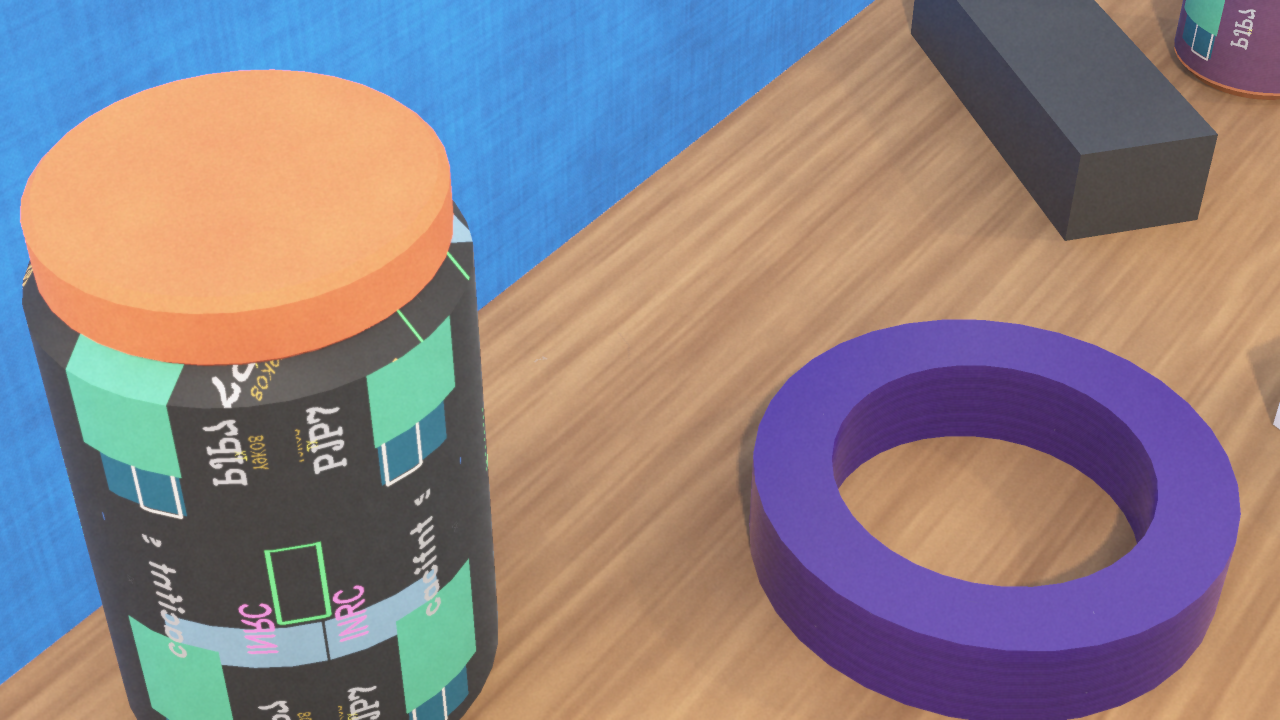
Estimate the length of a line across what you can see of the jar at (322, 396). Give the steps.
True span ≈ 8.0 cm
Endpoints: (51, 414), (482, 386)
Span in the image = √((482 − 51)² + (414 − 386)²) = 432 px
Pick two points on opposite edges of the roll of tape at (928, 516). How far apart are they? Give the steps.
True span ≈ 11.0 cm
Endpoints: (750, 506), (1236, 535)
Span in the image = √((1236 − 750)² + (535 − 506)²) = 487 px
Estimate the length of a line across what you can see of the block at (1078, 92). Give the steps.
True span ≈ 5.3 cm
Endpoints: (999, 152), (1138, 48)
Span in the image = √((1138 − 999)² + (152 − 48)²) = 174 px
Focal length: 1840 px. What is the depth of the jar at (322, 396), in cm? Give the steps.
Distance = focal length × true span ÷ span in the image = 1840 × 8.0 ÷ 432 = 34.1 cm
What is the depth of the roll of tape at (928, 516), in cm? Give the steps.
Distance = focal length × true span ÷ span in the image = 1840 × 11.0 ÷ 487 = 41.6 cm
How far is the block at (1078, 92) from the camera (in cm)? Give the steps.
Distance = focal length × true span ÷ span in the image = 1840 × 5.3 ÷ 174 = 56.0 cm
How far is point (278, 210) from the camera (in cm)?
32.7
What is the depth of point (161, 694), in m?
0.376
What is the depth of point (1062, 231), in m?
0.545
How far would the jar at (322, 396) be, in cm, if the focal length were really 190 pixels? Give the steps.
Distance = focal length × true span ÷ span in the image = 190 × 8.0 ÷ 432 = 3.5 cm
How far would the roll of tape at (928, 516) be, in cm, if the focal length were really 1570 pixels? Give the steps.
Distance = focal length × true span ÷ span in the image = 1570 × 11.0 ÷ 487 = 35.5 cm
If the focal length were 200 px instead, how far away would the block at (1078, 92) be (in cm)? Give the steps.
Distance = focal length × true span ÷ span in the image = 200 × 5.3 ÷ 174 = 6.1 cm
